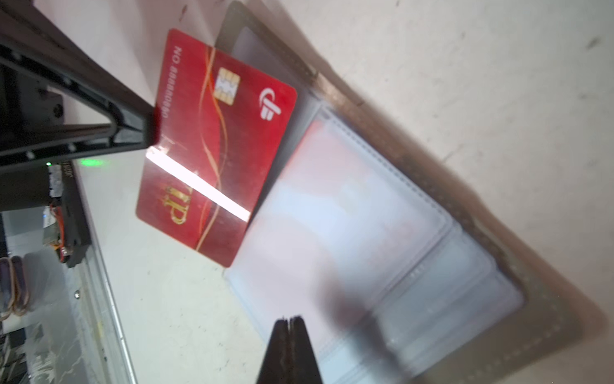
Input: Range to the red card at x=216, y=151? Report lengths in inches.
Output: 4.5 in or so.
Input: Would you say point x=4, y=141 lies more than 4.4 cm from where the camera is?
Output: yes
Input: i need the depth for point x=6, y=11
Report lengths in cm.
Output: Roughly 9.7 cm.
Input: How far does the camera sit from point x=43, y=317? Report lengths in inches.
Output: Its depth is about 17.7 in.
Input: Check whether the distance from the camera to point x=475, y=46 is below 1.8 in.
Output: no
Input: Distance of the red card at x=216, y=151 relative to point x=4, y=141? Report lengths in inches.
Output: Roughly 3.4 in.
